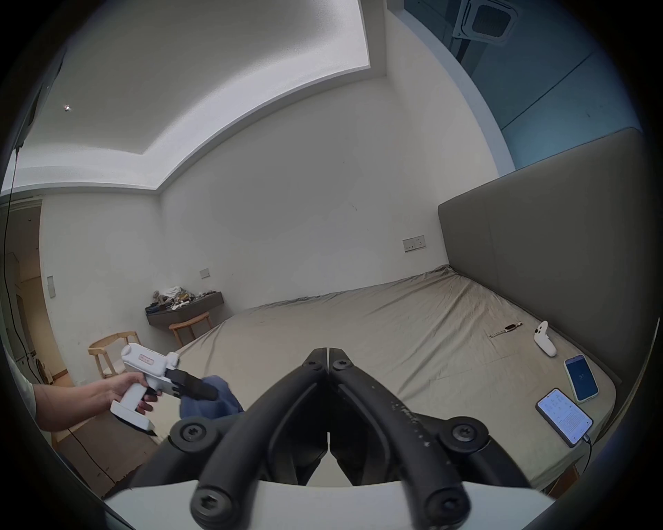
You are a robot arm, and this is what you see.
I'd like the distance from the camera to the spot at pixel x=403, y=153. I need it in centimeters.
135.0 centimeters
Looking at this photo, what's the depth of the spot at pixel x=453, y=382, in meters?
0.382 meters
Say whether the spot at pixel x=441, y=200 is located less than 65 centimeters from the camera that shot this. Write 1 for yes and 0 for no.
0
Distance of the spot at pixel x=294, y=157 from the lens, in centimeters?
155.2 centimeters
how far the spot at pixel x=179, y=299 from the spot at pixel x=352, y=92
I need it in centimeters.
266.7 centimeters
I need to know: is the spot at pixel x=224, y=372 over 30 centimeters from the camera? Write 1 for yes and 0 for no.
1
